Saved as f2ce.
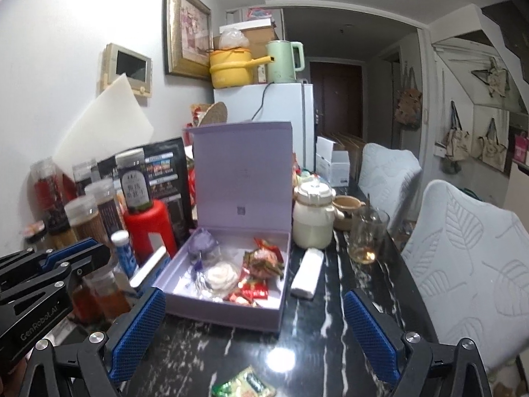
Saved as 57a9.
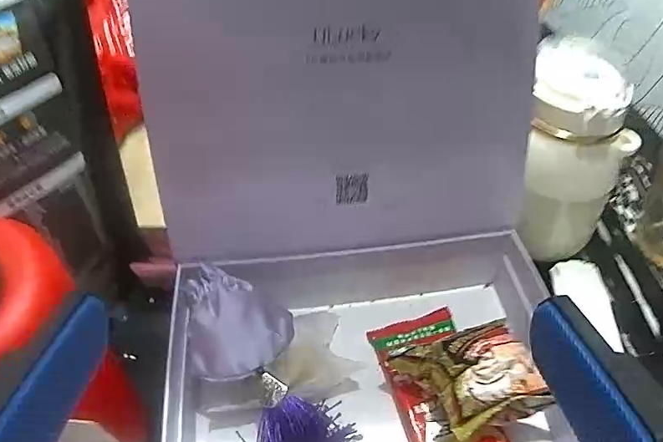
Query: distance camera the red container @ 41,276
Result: 183 millimeters
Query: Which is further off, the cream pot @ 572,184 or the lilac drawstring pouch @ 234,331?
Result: the cream pot
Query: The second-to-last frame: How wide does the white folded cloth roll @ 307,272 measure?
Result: 43 millimeters
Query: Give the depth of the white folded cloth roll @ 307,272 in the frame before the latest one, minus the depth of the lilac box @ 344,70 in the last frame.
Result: 158 millimeters
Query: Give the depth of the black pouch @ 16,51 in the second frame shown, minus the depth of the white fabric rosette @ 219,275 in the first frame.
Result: -195 millimeters
